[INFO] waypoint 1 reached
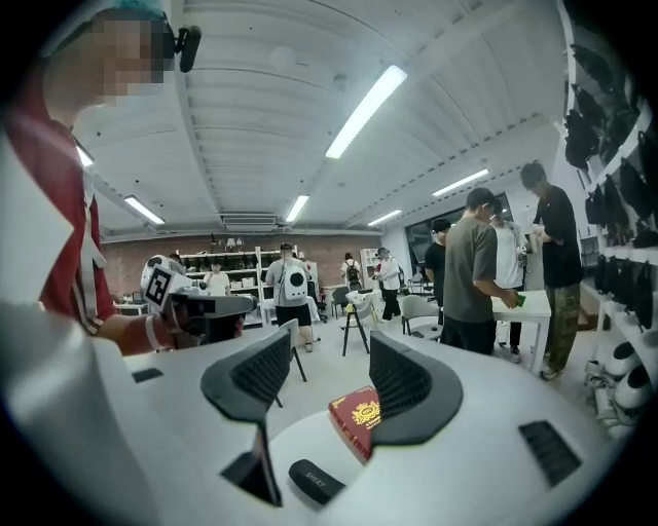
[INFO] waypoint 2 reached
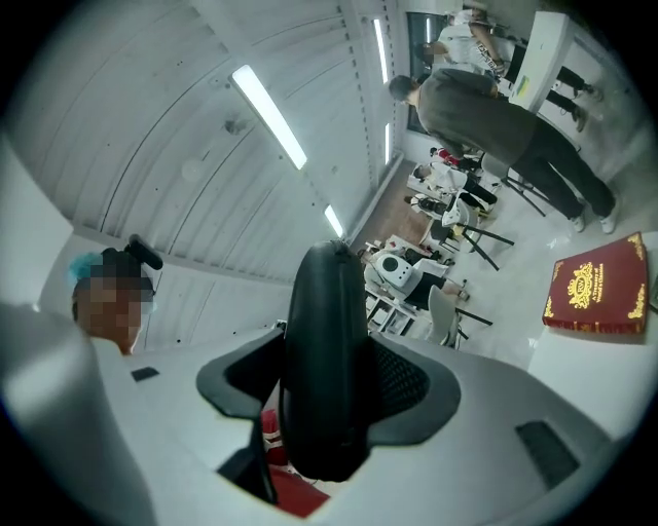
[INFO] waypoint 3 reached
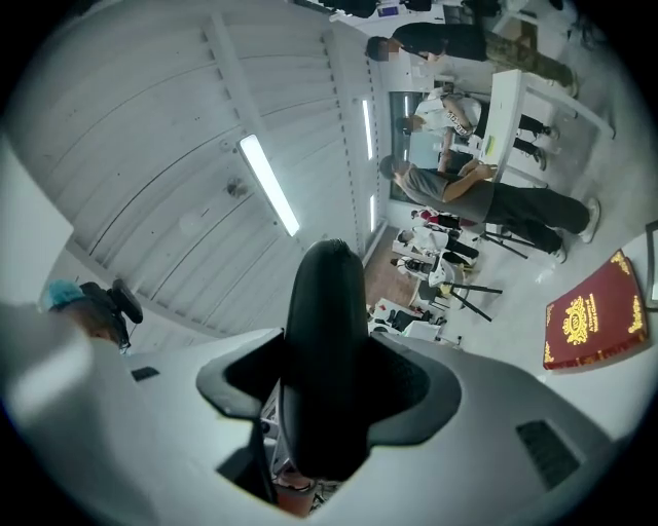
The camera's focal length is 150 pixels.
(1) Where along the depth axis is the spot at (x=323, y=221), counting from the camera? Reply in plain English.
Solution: From the viewpoint of this photo, the spot at (x=323, y=221) is 299 centimeters away.
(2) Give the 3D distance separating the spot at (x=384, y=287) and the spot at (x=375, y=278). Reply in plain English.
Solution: Measured point to point, the spot at (x=384, y=287) and the spot at (x=375, y=278) are 39 centimeters apart.
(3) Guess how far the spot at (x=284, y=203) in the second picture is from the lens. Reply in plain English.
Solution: The spot at (x=284, y=203) in the second picture appears at a camera distance of 225 centimeters.
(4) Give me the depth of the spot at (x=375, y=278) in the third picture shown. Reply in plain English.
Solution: The distance from the camera to the spot at (x=375, y=278) in the third picture shown is 485 centimeters.
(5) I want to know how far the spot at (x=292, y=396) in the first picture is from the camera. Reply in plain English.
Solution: The spot at (x=292, y=396) in the first picture is at a depth of 120 centimeters.
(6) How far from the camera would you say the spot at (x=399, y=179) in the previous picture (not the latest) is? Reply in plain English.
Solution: The distance between the camera and the spot at (x=399, y=179) in the previous picture (not the latest) comes out to 468 centimeters.
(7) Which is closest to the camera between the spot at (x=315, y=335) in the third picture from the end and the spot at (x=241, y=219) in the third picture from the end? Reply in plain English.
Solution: Comparing the spot at (x=315, y=335) in the third picture from the end and the spot at (x=241, y=219) in the third picture from the end, the smaller distance from the camera belongs to the spot at (x=315, y=335) in the third picture from the end.
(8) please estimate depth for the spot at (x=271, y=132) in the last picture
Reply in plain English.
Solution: The spot at (x=271, y=132) in the last picture lies at roughly 148 centimeters from the camera.
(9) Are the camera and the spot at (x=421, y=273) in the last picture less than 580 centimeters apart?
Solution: Yes.
